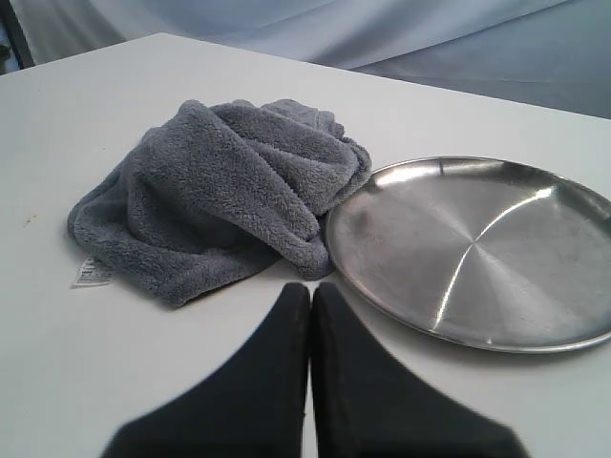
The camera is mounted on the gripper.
(1) how far away is the point at column 585, row 42 from the camera in this shot
Use cm.
Solution: 103.7
(2) Estimate how far the point at column 573, row 37 lies from the point at column 339, row 29 in the physical scene. Use cm.
Solution: 60.5
(3) Measure how far the point at column 379, row 326 and the point at column 517, row 159 are from each other. Use cm.
Solution: 29.9
(4) Distance, the point at column 536, row 406 to the point at column 101, row 126? Use cm.
Solution: 63.0
